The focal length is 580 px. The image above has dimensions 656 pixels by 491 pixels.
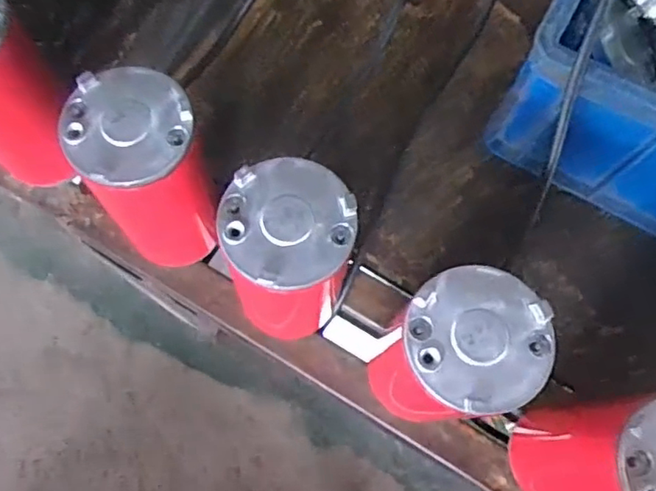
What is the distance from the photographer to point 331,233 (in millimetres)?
316

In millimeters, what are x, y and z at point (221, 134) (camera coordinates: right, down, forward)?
(-93, -97, 503)

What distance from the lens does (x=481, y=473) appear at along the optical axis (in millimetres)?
445

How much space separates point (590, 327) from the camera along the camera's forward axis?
0.482m

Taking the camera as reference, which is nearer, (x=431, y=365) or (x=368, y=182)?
(x=431, y=365)

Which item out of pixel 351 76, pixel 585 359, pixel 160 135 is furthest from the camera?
pixel 351 76

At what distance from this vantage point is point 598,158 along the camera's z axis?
47.0cm

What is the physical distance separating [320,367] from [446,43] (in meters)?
0.317

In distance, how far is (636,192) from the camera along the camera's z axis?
1.566 feet

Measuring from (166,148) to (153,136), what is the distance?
0.039 feet

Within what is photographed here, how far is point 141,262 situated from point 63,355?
918 millimetres

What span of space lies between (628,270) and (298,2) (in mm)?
387

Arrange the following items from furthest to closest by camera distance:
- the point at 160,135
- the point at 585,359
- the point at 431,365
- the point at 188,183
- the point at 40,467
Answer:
the point at 40,467 → the point at 585,359 → the point at 188,183 → the point at 160,135 → the point at 431,365

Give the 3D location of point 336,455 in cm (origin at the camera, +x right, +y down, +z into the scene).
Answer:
(1.8, 44.8, 124.1)

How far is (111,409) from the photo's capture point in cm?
122.0

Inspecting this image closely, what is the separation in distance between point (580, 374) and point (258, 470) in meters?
0.918

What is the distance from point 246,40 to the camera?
54.9cm

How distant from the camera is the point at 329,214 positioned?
0.319m

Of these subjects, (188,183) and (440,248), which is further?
(440,248)

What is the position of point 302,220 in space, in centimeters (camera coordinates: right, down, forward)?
(-1.4, -1.4, 31.7)

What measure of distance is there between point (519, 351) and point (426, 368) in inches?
1.93

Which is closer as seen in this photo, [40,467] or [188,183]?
[188,183]

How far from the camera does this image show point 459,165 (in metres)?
0.520
